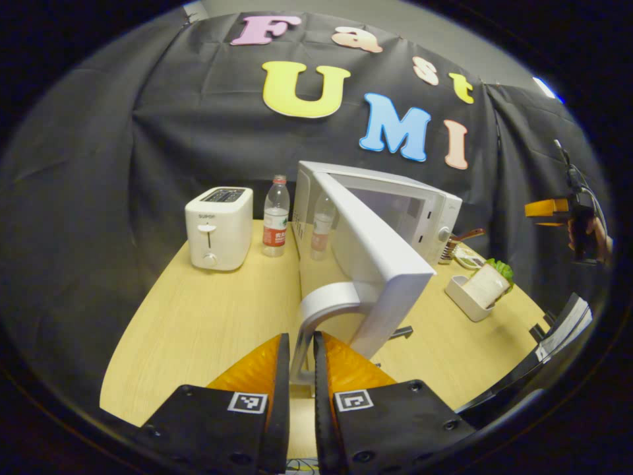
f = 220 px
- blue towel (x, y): Blue towel not visible.
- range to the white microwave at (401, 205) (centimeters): 64.8
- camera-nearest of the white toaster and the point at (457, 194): white toaster
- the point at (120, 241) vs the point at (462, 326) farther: point at (120, 241)
